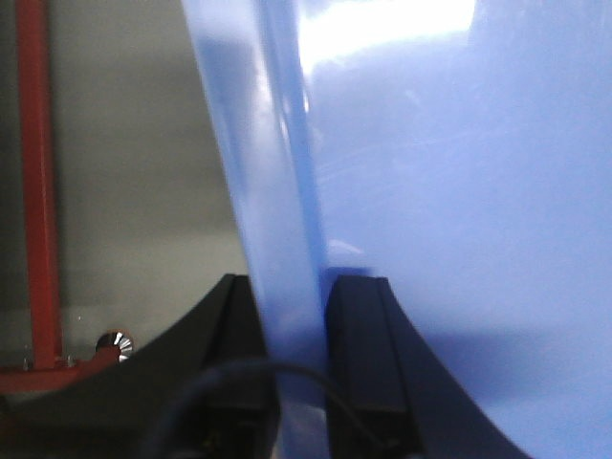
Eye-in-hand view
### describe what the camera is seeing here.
a close-up of a smooth, shiny light blue plastic-looking object fills the right side, with its raised edge running down the middle between the dark gripper fingers. on the left there's a dull grey surface with a red bar along it, and a small shiny metal piece near the bottom.

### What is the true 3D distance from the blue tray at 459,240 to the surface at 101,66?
104.2 centimetres

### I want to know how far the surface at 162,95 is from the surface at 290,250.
93.0 centimetres

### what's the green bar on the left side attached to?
the bar on the left is red, not green.

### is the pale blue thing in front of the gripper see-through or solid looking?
it looks solid, since you can't see what's behind it.

